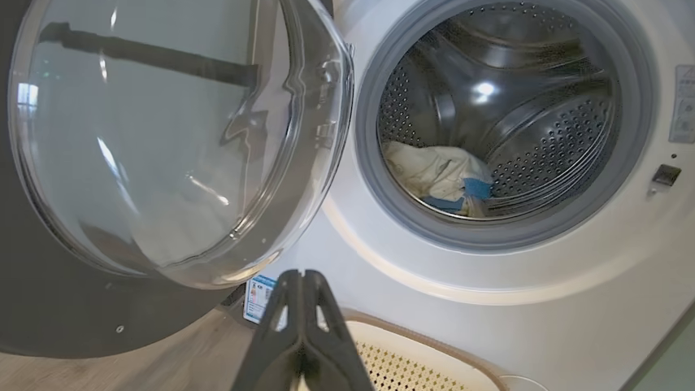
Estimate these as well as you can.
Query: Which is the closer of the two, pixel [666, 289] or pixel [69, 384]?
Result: Pixel [666, 289]
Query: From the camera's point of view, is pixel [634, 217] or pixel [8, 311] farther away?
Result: Pixel [634, 217]
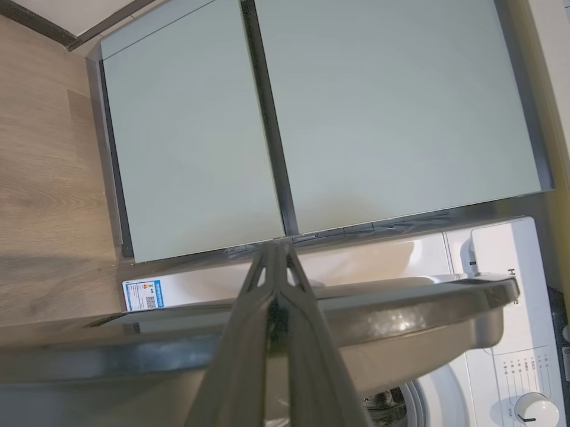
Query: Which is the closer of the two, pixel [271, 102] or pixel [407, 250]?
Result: Pixel [407, 250]
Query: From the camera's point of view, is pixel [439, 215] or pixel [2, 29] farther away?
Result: Pixel [2, 29]
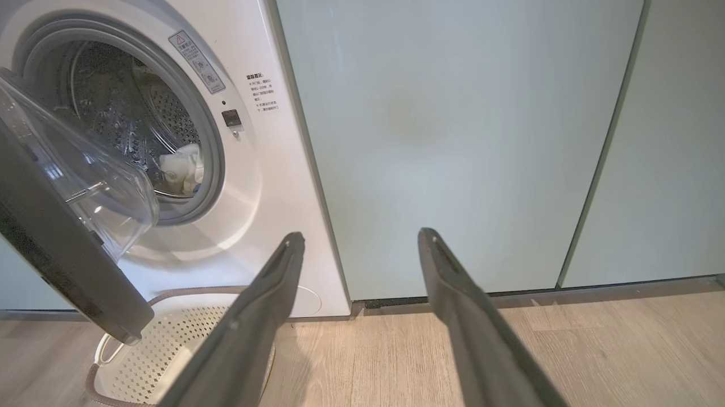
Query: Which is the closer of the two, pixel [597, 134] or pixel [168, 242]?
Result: Pixel [597, 134]
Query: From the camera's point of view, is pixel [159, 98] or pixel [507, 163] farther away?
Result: Pixel [159, 98]
